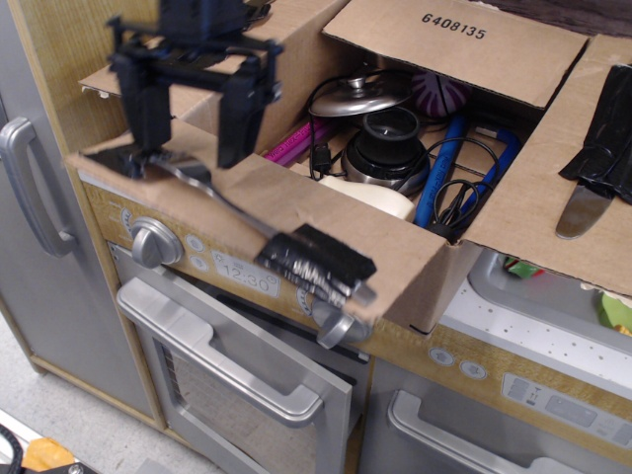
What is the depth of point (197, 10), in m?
0.297
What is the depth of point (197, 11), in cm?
29.8
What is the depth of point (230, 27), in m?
0.324
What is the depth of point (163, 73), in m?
0.327
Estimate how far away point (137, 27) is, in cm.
31.7
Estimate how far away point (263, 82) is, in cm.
31.1
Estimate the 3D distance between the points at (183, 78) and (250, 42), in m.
0.043
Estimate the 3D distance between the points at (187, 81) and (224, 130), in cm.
3.5
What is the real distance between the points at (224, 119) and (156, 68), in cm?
5.1
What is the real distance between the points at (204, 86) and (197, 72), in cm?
0.8
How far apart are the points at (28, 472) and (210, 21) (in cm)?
22.8
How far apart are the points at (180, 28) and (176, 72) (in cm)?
2.6
